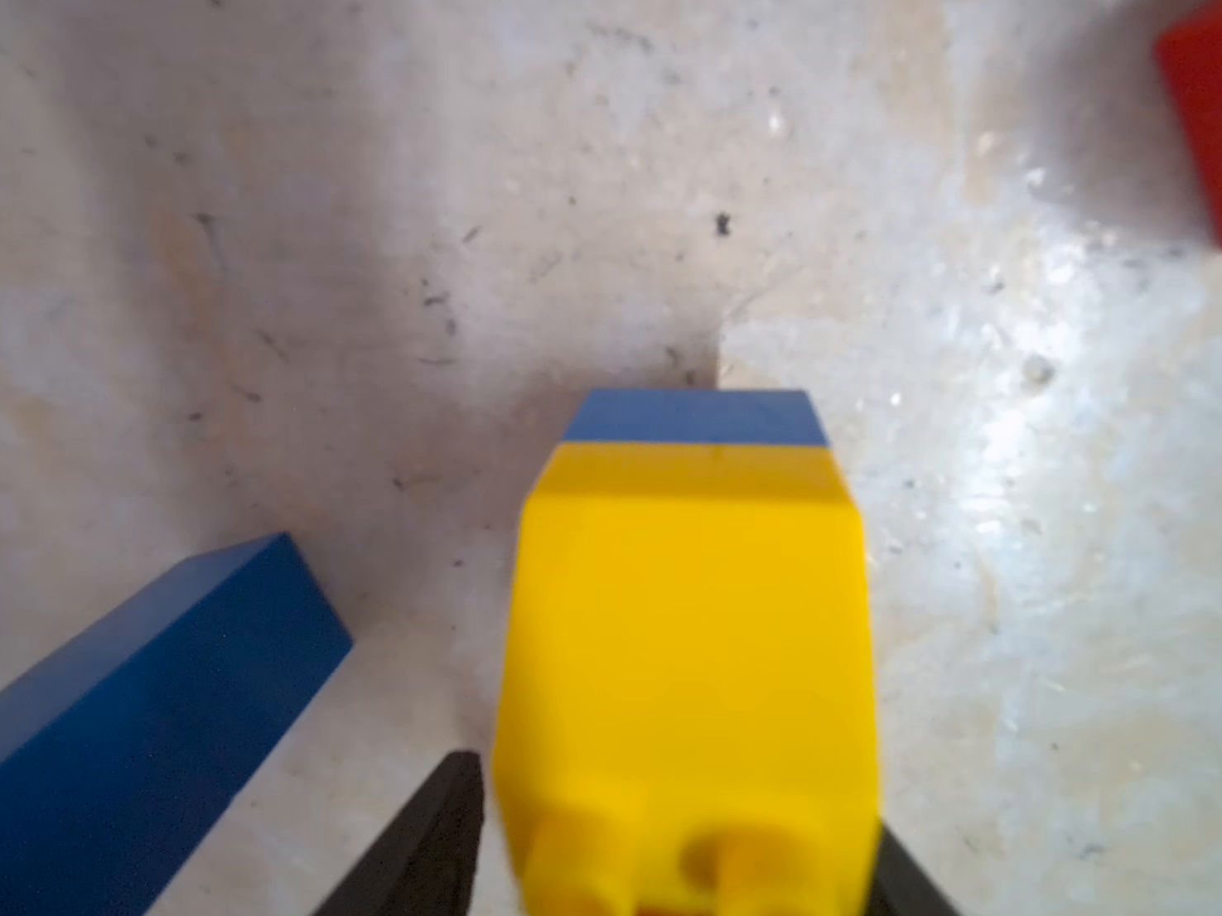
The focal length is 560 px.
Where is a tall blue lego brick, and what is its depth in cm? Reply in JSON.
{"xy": [6, 851], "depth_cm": 7.3}
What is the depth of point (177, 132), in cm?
9.2
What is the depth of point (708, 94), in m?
0.081
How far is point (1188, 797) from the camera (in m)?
0.122
